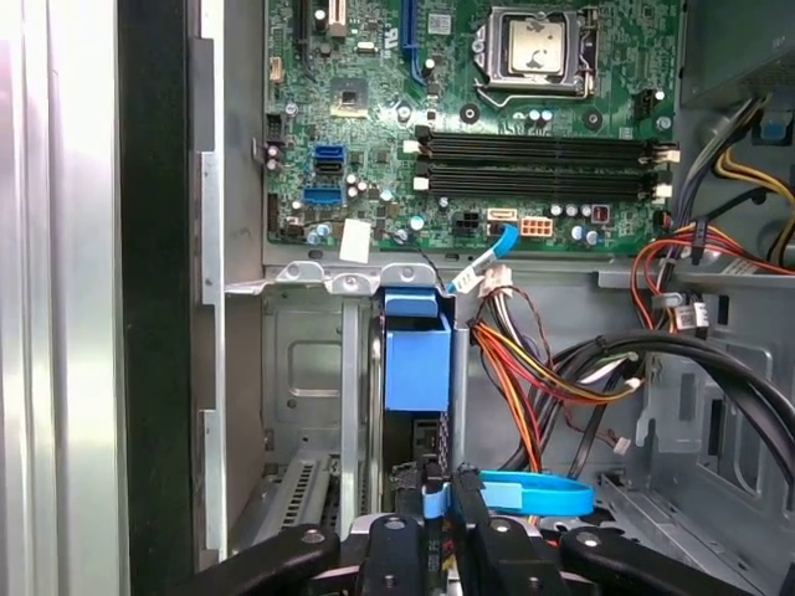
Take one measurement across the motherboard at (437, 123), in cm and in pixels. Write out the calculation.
True size ≈ 24.5 cm
Edges: (265, 121), (671, 127)
Size in the image = √((671 − 265)² + (127 − 121)²) = 406 px
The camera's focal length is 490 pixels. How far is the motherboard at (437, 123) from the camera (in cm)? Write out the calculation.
Depth = focal length × true size ÷ size in the image = 490 × 24.5 ÷ 406 = 29.6 cm
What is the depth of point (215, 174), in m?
0.143
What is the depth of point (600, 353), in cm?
26.5
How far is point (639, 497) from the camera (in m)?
0.312
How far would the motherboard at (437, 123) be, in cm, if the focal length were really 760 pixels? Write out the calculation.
Depth = focal length × true size ÷ size in the image = 760 × 24.5 ÷ 406 = 45.9 cm
